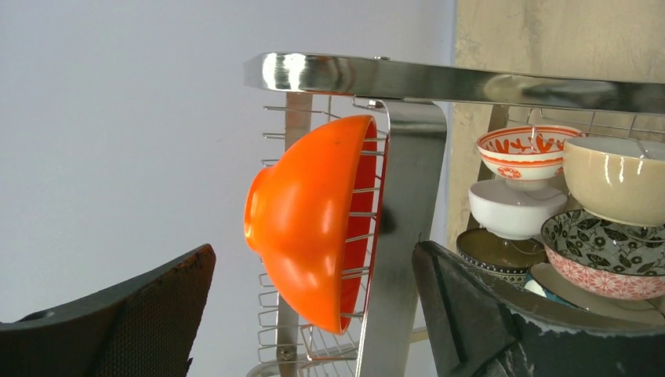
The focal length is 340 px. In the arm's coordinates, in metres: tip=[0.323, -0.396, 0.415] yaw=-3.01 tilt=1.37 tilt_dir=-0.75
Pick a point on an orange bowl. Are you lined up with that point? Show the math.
Orange bowl: pixel (301, 224)
Where the gripper would land, going straight down: (320, 248)
Error right in the image: about -0.002 m
Error up in the image: about 0.011 m
Image right, in the arm's axes = (cos(yaw), sin(yaw)) = (cos(-3.01), sin(-3.01)) = (-0.991, -0.131)
Image up, in the arm's axes = (-sin(yaw), cos(yaw)) = (0.131, -0.991)
Move = error right * image right + error up * image up = -0.002 * (-0.991, -0.131) + 0.011 * (0.131, -0.991) = (0.003, -0.011) m
New position = tip + move = (0.323, -0.396) + (0.003, -0.011) = (0.326, -0.407) m
Distance to move = sqrt(0.003^2 + (-0.011)^2) = 0.011 m
Lined up (within 0.02 m)? 0.011 < 0.02, so yes
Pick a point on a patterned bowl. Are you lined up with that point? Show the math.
Patterned bowl: pixel (527, 162)
Where the gripper would land, going straight down: (320, 248)
Error right in the image: about -0.138 m (as if seen from straight overhead; perspective puts the point's pixel right of the landing spot)
Error up in the image: about 0.063 m
Image right, in the arm's axes = (cos(yaw), sin(yaw)) = (cos(-3.01), sin(-3.01)) = (-0.991, -0.131)
Image up, in the arm's axes = (-sin(yaw), cos(yaw)) = (0.131, -0.991)
Move = error right * image right + error up * image up = -0.138 * (-0.991, -0.131) + 0.063 * (0.131, -0.991) = (0.145, -0.044) m
New position = tip + move = (0.323, -0.396) + (0.145, -0.044) = (0.468, -0.440) m
Distance to move = sqrt(0.145^2 + (-0.044)^2) = 0.152 m
Lined up (within 0.02 m)? 0.152 >= 0.02, so no
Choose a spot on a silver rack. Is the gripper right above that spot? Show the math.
Silver rack: pixel (397, 86)
Where the gripper would land, going straight down: (320, 248)
Error right in the image: about -0.020 m (as if seen from straight overhead; perspective puts the point's pixel right of the landing spot)
Error up in the image: about 0.084 m
Image right, in the arm's axes = (cos(yaw), sin(yaw)) = (cos(-3.01), sin(-3.01)) = (-0.991, -0.131)
Image up, in the arm's axes = (-sin(yaw), cos(yaw)) = (0.131, -0.991)
Move = error right * image right + error up * image up = -0.020 * (-0.991, -0.131) + 0.084 * (0.131, -0.991) = (0.031, -0.081) m
New position = tip + move = (0.323, -0.396) + (0.031, -0.081) = (0.354, -0.477) m
Distance to move = sqrt(0.031^2 + (-0.081)^2) = 0.087 m
Lined up (within 0.02 m)? 0.087 >= 0.02, so no
